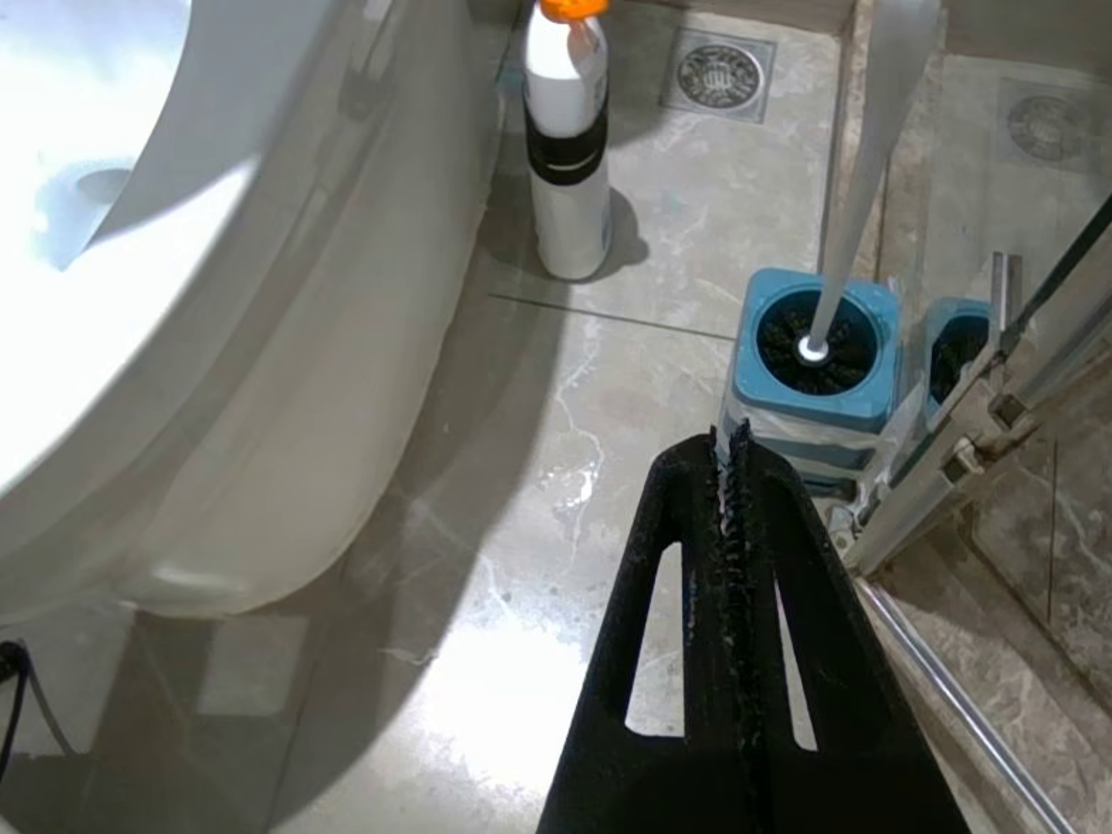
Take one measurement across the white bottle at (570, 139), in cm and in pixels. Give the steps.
Real size: about 5.5 cm
Opposite edges: (527, 140), (607, 139)
Apparent size = sqrt((607 - 527)^2 + (140 - 139)^2) = 80 px
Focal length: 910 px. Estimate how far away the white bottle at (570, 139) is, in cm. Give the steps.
Depth = focal length * real size / apparent size = 910 * 5.5 / 80 = 62.6 cm
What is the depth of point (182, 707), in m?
0.647
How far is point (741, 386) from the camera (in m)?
0.582
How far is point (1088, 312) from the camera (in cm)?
32.7
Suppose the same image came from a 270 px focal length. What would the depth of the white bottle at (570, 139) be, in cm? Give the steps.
Depth = focal length * real size / apparent size = 270 * 5.5 / 80 = 18.6 cm
